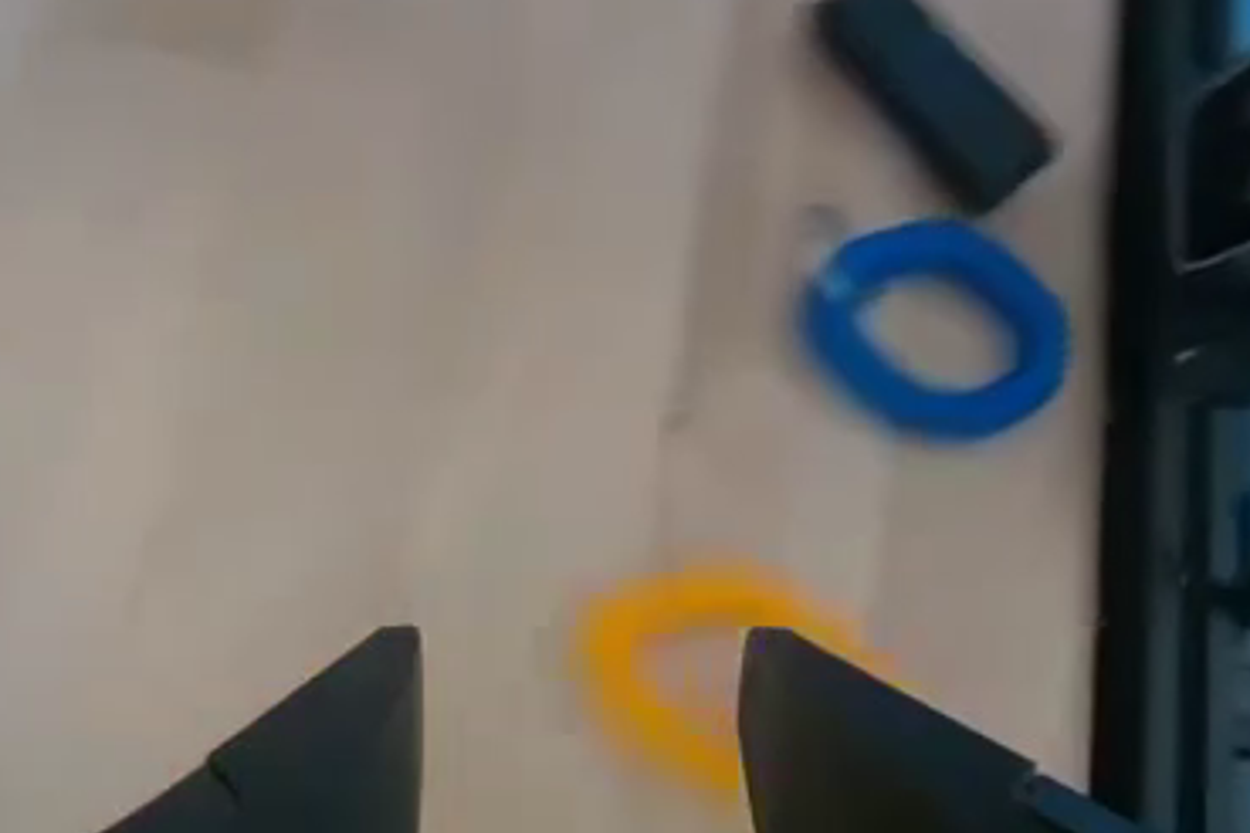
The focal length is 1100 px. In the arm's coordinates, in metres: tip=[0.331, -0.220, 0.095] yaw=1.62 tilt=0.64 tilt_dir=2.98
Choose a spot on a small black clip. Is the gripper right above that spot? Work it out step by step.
Small black clip: at (933, 76)
Going straight down, the gripper lands at: (452, 733)
Error right in the picture ≈ 0.101 m
Error up in the picture ≈ 0.137 m
Picture right, in the arm's axes = (cos(yaw), sin(yaw)) = (cos(1.62), sin(1.62)) = (-0.049, 0.999)
Picture up, in the arm's axes = (-sin(yaw), cos(yaw)) = (-0.999, -0.049)
Move = error right * picture right + error up * picture up = 0.101 * (-0.049, 0.999) + 0.137 * (-0.999, -0.049) = (-0.142, 0.094) m
New position = tip + move = (0.331, -0.220) + (-0.142, 0.094) = (0.189, -0.126) m
Distance to move = sqrt((-0.142)^2 + 0.094^2) = 0.170 m
Lined up (within 0.02 m)? 0.170 >= 0.02, so no
